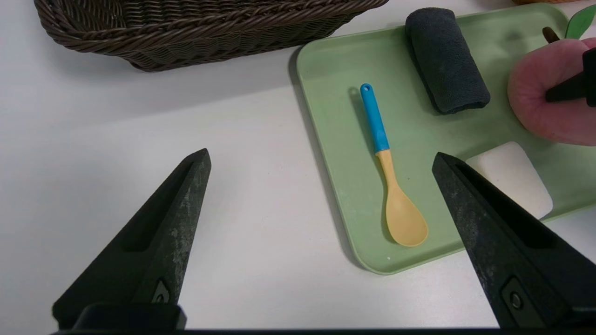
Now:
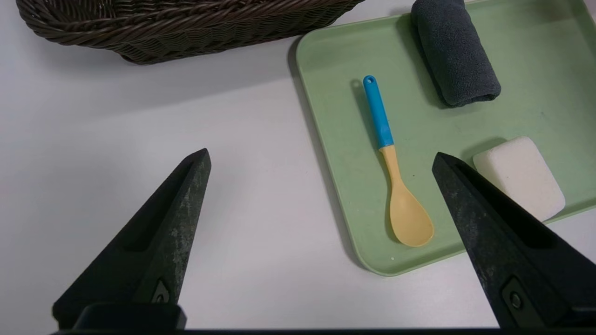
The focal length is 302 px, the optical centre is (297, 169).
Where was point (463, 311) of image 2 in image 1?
[457, 310]
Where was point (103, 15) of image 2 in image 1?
[115, 25]
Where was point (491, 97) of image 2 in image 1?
[481, 105]
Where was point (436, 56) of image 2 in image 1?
[429, 65]
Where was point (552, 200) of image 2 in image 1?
[541, 202]
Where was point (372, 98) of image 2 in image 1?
[368, 105]
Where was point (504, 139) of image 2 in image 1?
[495, 144]
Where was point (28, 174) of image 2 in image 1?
[38, 175]
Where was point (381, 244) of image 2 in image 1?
[378, 244]
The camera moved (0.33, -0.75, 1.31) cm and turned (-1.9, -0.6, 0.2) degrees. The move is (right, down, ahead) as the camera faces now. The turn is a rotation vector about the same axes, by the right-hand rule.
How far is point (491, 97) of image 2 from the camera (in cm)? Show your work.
In image 1: (481, 105)
Lens distortion: small
Without the rotation = (481, 105) rotated by (1.9, 0.6, -0.2) degrees = (487, 93)
Disparity in x = 487 - 491 = -4 px, too small to triangulate
Depth: about 31.8 cm
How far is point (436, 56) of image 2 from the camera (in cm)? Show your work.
In image 1: (429, 65)
Lens distortion: small
Without the rotation = (429, 65) rotated by (1.9, 0.6, -0.2) degrees = (434, 53)
Disparity in y = 53 - 56 = -3 px, too small to triangulate
Depth: about 31.8 cm
